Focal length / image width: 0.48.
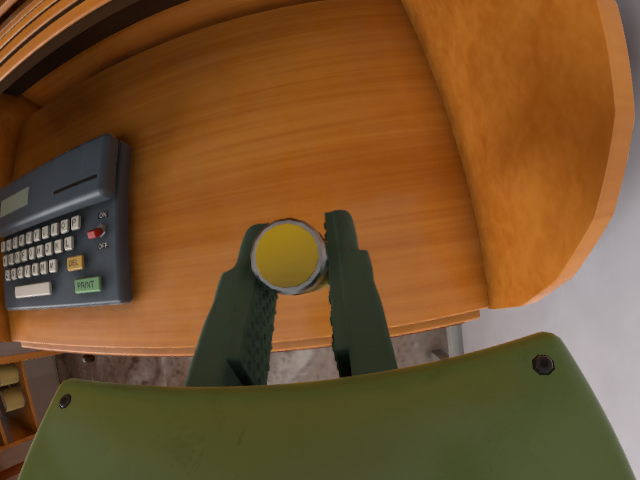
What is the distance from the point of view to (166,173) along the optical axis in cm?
30.4

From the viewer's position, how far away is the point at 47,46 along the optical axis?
88 mm

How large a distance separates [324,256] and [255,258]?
21 mm

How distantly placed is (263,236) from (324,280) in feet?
0.09

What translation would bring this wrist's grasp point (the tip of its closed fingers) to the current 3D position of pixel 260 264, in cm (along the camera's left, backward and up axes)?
(1.0, 5.3, -1.6)

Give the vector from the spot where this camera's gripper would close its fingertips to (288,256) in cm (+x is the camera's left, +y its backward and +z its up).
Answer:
(0.1, 5.4, -1.3)

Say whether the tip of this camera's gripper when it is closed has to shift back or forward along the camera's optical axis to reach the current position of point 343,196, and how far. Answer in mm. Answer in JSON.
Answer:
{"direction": "forward", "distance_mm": 136}

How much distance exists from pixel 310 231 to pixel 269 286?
2.1cm

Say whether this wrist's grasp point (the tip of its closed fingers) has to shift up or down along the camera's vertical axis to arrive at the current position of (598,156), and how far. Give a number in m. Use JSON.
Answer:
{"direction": "up", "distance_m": 0.032}

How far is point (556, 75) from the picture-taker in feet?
0.38

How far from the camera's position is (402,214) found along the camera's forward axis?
275mm

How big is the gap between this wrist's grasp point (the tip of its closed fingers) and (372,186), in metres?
0.15

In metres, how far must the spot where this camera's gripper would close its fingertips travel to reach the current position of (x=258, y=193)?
0.16

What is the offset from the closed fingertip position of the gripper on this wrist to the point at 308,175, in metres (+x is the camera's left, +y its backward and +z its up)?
(0.003, -0.142, 0.053)

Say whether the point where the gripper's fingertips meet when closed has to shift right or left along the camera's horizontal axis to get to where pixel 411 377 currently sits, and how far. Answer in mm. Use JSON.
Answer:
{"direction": "right", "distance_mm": 22}

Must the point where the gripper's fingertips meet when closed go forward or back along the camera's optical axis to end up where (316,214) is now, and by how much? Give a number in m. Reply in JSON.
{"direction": "forward", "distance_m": 0.136}

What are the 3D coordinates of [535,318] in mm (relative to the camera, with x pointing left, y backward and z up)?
(-304, -354, -111)

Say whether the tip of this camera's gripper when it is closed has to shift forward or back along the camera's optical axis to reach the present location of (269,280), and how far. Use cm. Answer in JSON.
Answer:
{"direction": "back", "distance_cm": 5.4}

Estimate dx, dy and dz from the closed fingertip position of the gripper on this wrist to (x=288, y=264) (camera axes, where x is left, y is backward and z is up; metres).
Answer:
(0.001, 0.054, -0.015)

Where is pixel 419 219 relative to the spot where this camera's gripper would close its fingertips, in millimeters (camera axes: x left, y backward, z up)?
(-99, -127, 11)
